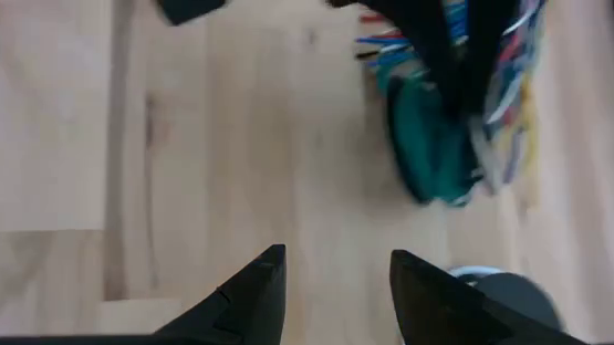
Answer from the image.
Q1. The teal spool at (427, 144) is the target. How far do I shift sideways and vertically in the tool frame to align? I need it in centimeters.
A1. 4.0 cm to the right, 2.5 cm up.

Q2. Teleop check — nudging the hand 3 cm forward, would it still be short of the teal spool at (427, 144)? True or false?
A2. True.

